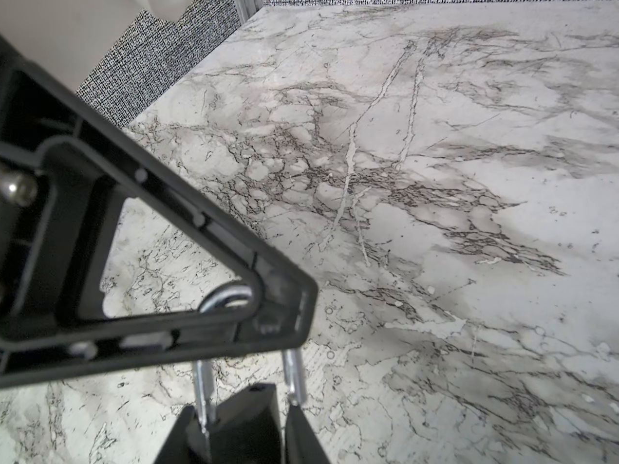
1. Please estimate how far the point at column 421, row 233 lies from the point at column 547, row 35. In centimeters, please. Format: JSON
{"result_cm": 26.6}
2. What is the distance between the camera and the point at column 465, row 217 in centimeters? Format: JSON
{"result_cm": 27.8}
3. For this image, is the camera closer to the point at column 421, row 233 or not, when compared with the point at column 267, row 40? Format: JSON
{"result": true}
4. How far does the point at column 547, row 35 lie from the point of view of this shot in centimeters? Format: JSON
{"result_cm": 39.0}
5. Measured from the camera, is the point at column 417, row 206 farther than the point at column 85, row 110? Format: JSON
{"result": true}
